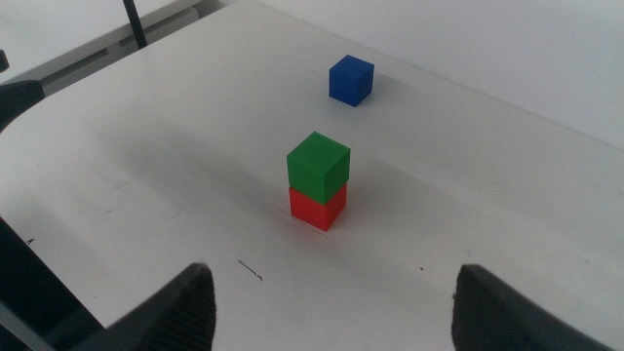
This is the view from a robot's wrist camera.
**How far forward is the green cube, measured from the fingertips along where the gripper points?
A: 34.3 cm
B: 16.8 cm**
A: 34.3 cm

